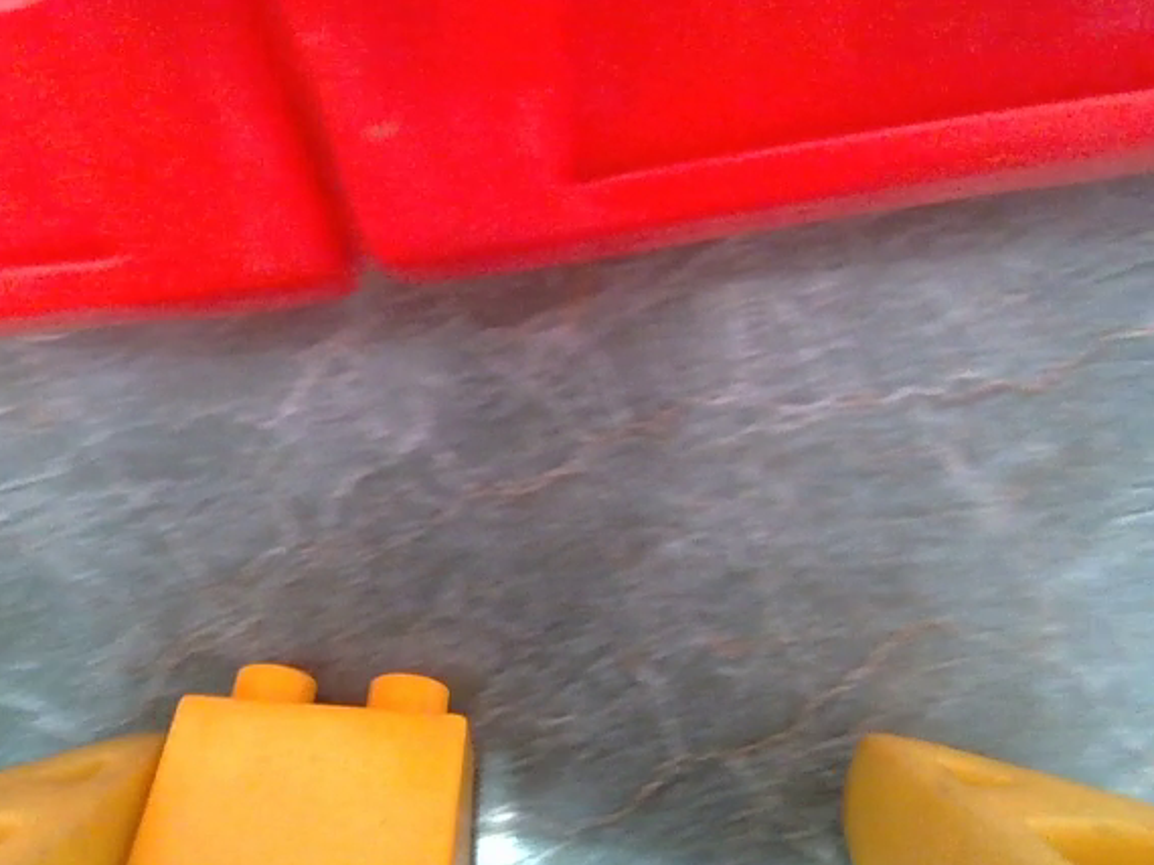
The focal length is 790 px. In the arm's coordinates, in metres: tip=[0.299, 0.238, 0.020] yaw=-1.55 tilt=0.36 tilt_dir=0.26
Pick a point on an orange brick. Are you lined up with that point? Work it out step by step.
Orange brick: at (300, 827)
Spot straight below the gripper: (526, 758)
Error right in the image ≈ -0.021 m
Error up in the image ≈ 0.001 m
Image right, in the arm's axes = (cos(yaw), sin(yaw)) = (cos(-1.55), sin(-1.55)) = (0.021, -1.000)
Image up, in the arm's axes = (-sin(yaw), cos(yaw)) = (1.000, 0.021)
Move = error right × image right + error up × image up = -0.021 × (0.021, -1.000) + 0.001 × (1.000, 0.021) = (0.001, 0.021) m
Goal = tip + move = (0.299, 0.238) + (0.001, 0.021) = (0.300, 0.259) m
Length of the move = √(0.001² + 0.021²) = 0.021 m
Lined up (within 0.02 m)? 0.021 ≥ 0.02, so no
